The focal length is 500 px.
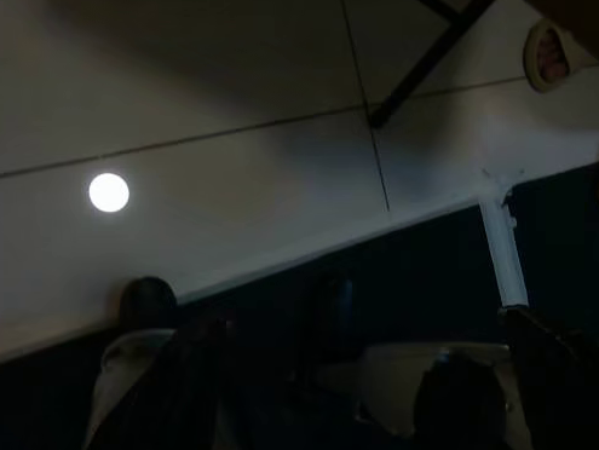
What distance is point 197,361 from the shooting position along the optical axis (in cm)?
8.6

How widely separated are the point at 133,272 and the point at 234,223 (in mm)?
139

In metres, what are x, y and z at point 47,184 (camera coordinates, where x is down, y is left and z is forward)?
(-0.046, 0.290, 0.581)

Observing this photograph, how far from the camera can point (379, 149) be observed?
29.24 inches

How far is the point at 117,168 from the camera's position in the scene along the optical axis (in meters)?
0.609

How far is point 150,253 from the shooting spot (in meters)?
0.614

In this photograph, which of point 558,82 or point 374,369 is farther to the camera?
point 558,82

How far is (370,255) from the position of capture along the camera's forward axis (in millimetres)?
722

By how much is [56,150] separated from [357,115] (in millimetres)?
402

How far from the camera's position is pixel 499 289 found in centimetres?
81.2

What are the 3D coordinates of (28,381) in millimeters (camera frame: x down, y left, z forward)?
(175, 301, 550)

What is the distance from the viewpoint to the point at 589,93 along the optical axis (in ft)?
2.975

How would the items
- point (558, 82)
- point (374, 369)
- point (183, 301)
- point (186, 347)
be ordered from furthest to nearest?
point (558, 82) → point (183, 301) → point (374, 369) → point (186, 347)

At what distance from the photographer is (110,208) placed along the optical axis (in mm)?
603

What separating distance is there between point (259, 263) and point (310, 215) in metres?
0.099

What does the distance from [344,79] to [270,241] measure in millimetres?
262

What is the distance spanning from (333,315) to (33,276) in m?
0.358

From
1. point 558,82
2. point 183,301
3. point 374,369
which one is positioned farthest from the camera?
point 558,82

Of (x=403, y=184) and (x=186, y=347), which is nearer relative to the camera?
(x=186, y=347)

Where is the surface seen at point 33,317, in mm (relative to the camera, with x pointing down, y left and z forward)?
(105, 301, 564)

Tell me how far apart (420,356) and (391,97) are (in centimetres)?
41.8

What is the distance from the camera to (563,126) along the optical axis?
2.896 ft

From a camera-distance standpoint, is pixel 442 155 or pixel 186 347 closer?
pixel 186 347
